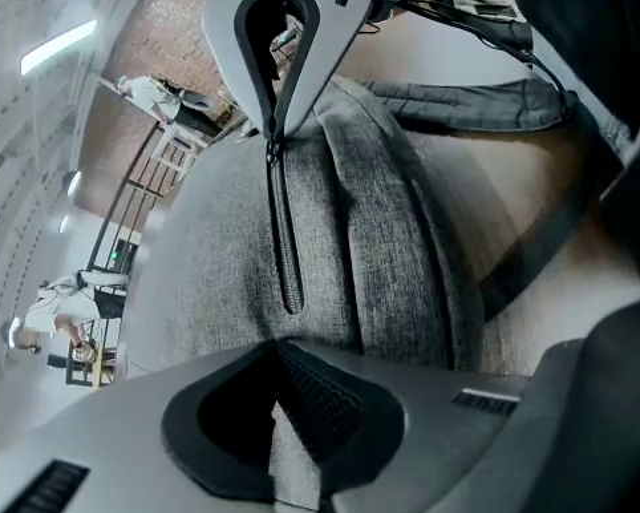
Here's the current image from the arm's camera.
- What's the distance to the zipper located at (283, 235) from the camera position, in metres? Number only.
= 0.12
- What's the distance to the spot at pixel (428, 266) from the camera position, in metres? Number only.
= 0.09
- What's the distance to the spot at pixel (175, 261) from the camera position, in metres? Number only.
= 0.14
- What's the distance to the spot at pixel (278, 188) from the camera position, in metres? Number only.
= 0.13
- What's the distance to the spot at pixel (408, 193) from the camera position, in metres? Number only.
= 0.11
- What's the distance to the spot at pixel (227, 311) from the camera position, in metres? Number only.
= 0.12
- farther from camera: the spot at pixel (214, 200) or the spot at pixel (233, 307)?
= spot at pixel (214, 200)
